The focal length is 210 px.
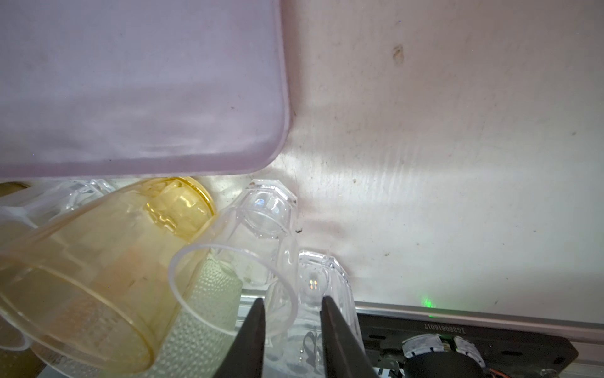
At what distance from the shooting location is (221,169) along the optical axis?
14.1 centimetres

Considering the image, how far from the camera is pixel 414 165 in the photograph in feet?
0.423

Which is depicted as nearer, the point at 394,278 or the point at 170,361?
the point at 170,361

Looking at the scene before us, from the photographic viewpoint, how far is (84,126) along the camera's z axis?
0.147m

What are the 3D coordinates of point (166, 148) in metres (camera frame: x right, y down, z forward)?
(-0.085, -0.026, 0.146)

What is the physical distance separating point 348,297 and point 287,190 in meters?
0.095

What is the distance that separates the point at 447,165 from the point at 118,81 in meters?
0.204

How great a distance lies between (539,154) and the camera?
0.379 feet

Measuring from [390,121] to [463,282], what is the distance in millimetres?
141

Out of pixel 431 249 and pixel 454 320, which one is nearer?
pixel 431 249

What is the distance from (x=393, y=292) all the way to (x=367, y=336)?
0.049 m

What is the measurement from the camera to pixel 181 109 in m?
0.131

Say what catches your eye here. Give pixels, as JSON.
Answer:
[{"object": "amber glass", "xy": [97, 261]}, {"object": "small clear glass", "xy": [261, 213]}]

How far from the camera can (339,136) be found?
5.00 inches

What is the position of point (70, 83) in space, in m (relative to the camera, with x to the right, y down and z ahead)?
(-0.139, -0.062, 0.133)

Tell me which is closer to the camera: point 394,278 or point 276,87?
point 276,87

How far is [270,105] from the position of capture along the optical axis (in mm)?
121

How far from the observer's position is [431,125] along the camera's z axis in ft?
0.383
